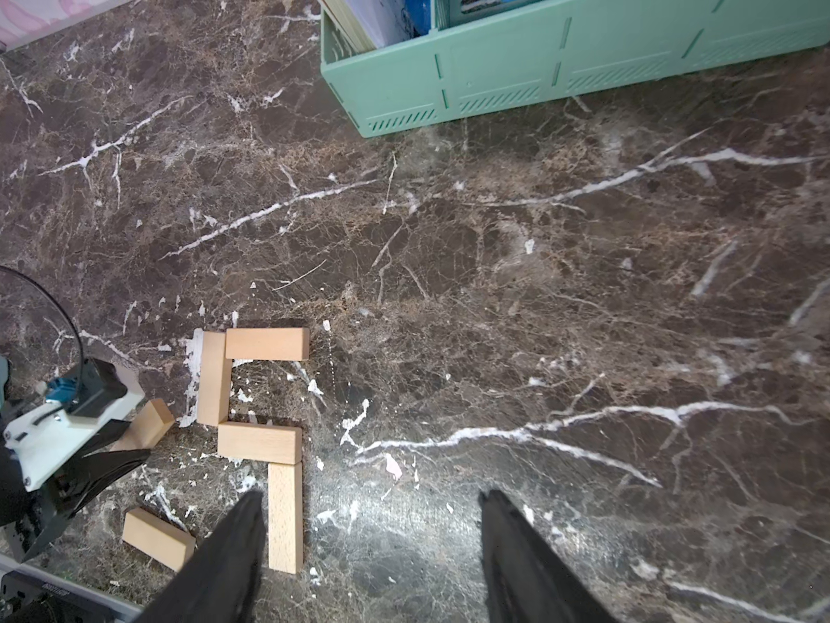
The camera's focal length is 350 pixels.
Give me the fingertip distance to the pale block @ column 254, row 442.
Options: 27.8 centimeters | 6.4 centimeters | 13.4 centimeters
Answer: 27.8 centimeters
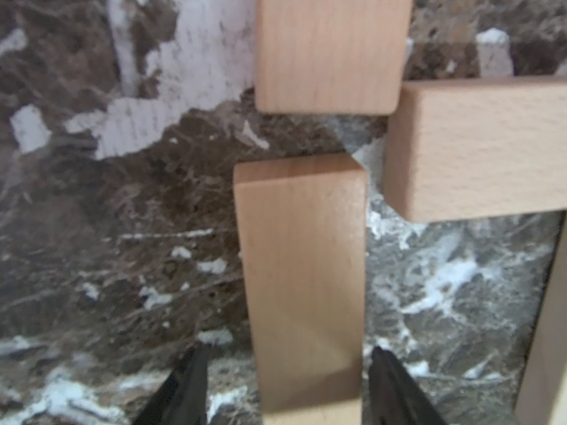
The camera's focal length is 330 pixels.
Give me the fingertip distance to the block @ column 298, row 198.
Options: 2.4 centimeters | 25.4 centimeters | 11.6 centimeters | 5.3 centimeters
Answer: 5.3 centimeters
